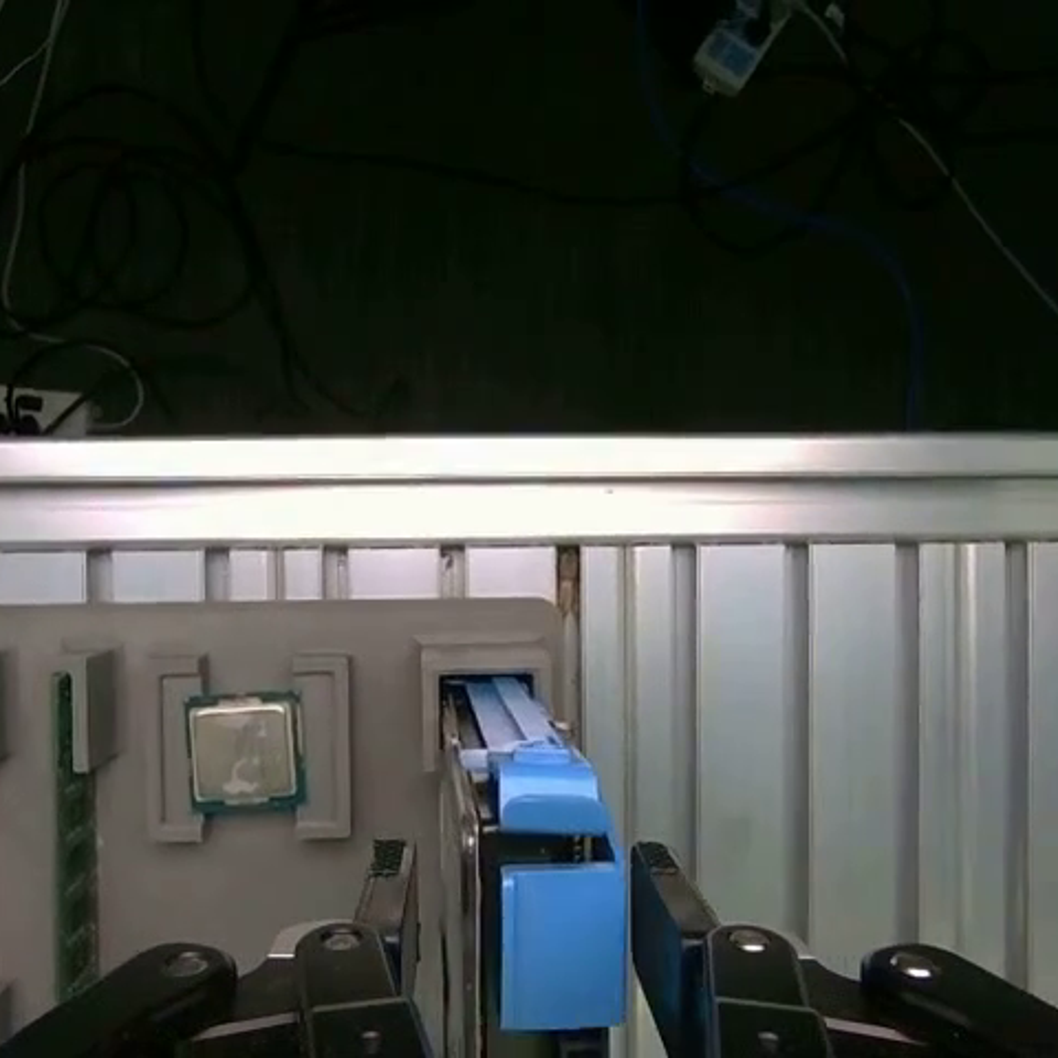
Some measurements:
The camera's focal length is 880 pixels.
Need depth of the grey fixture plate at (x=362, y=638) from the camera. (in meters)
0.288 m
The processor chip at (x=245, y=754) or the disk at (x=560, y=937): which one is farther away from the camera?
the processor chip
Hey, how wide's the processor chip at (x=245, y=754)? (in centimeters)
3.5 cm
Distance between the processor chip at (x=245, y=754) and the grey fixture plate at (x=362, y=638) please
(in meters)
0.052 m
